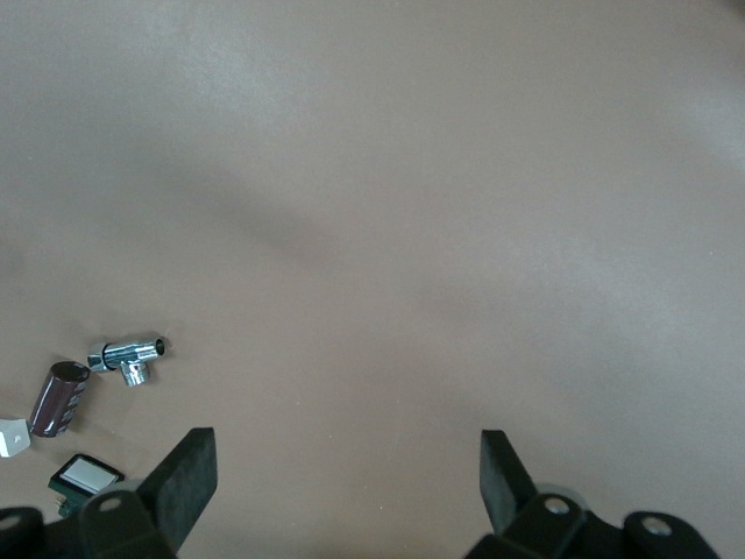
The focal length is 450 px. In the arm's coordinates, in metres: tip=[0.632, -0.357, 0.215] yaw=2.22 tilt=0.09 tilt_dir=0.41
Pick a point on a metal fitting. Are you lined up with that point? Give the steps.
Metal fitting: pixel (130, 355)
Spot straight below the gripper: (369, 313)
Error right in the picture ~ -0.199 m
Error up in the picture ~ -0.029 m
Picture right, in the arm's axes = (cos(yaw), sin(yaw)) = (cos(2.22), sin(2.22)) = (-0.605, 0.797)
Picture up, in the arm's axes = (-sin(yaw), cos(yaw)) = (-0.797, -0.605)
Move = error right * picture right + error up * picture up = -0.199 * (-0.605, 0.797) + (-0.029) * (-0.797, -0.605) = (0.144, -0.141) m
New position = tip + move = (0.632, -0.357) + (0.144, -0.141) = (0.776, -0.498) m
Distance to move = sqrt(0.144**2 + (-0.141)**2) = 0.202 m
Lined up (within 0.02 m)? 0.202 >= 0.02, so no
